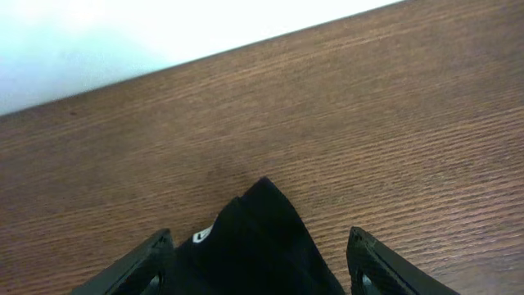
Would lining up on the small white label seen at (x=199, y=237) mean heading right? no
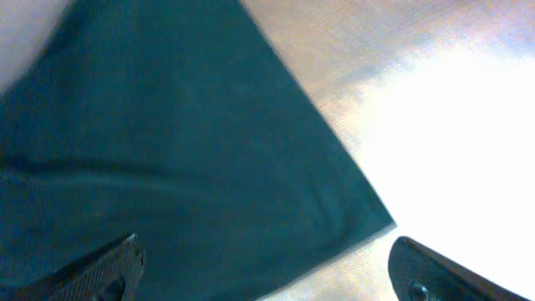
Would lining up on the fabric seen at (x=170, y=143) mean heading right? no
